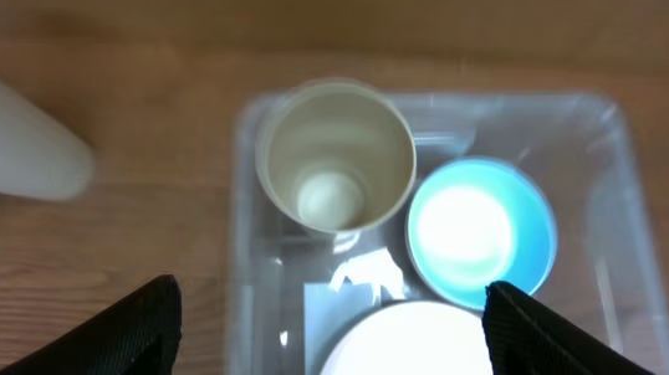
If you cut out the white cup @ [9, 152] and the separate blue cup @ [481, 236] and pasted them in a row keeping their left-to-right order, which would be leftmost, the white cup @ [9, 152] or the separate blue cup @ [481, 236]?
=> the white cup
If a vertical line is drawn on the image halfway between the white cup @ [9, 152] and the separate blue cup @ [481, 236], is the white cup @ [9, 152] to its right or left?
=> left
